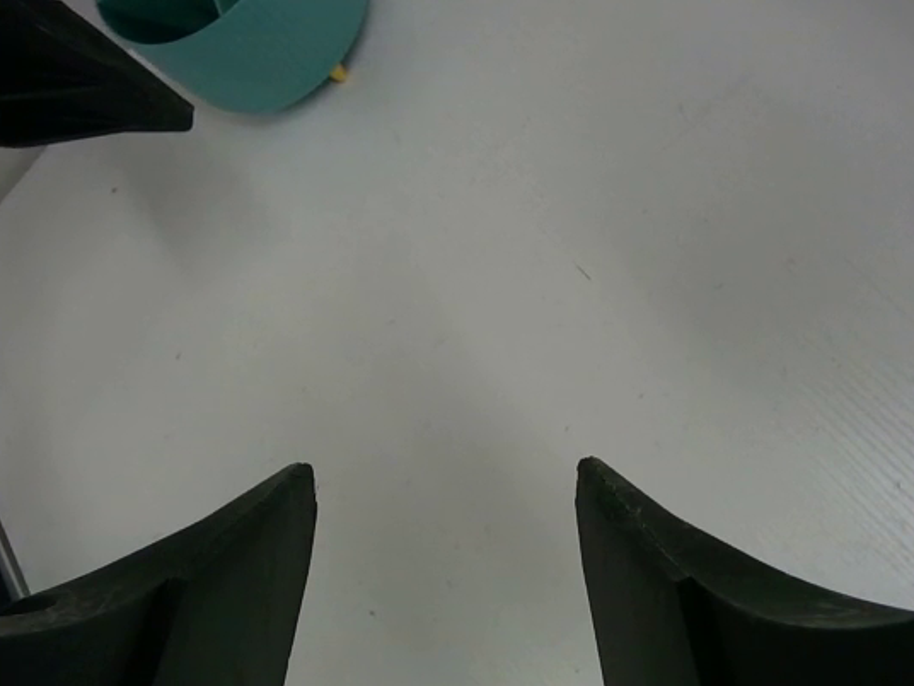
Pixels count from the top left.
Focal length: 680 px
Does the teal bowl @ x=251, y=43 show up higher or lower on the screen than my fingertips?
higher

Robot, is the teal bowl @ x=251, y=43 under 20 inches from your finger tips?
yes

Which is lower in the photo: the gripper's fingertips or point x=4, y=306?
the gripper's fingertips

